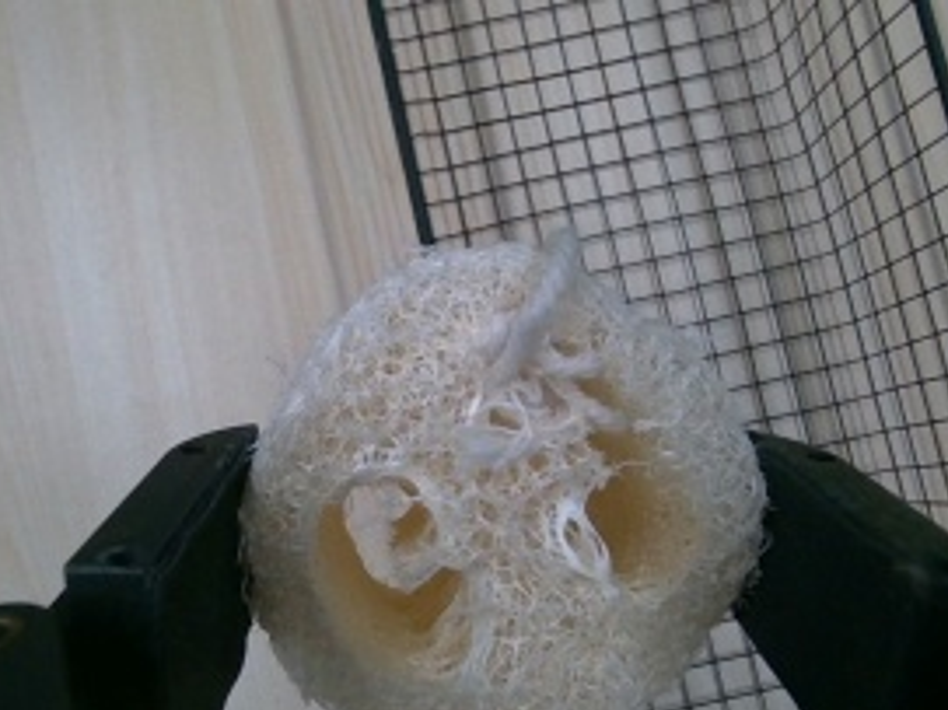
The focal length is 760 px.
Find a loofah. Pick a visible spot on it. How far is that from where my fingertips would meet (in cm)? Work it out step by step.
Where the fingertips would meet: pixel (478, 463), depth ≈ 11.2 cm
Loofah: pixel (505, 498), depth ≈ 7.3 cm
Ahead = object depth − fingertip depth = 7.3 − 11.2 = -3.9 cm
Right of the fingertips ≈ 0.0 cm
Down from the fingertips ≈ 0.1 cm
Total distance = √(ahead² + right² + down²) = √((-3.9)² + 0.0² + 0.1²) = 3.9 cm
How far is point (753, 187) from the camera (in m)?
0.280
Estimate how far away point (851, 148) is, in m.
0.278
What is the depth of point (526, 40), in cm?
28.5
